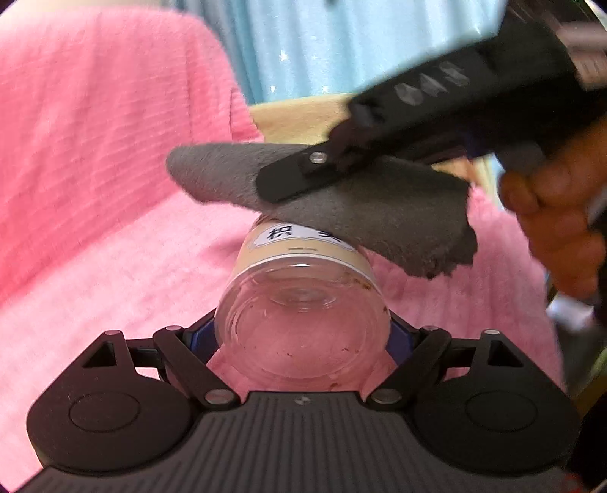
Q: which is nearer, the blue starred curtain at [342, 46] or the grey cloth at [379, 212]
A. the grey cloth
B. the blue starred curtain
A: A.
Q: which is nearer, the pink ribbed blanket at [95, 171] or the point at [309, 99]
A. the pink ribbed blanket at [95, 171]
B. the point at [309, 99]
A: A.
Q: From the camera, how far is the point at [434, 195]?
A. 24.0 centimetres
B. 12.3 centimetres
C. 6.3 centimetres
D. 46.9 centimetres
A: B.
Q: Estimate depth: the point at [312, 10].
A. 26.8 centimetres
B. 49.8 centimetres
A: B.
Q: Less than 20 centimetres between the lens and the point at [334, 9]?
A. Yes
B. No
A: B.
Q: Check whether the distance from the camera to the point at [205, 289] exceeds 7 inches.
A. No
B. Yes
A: B.
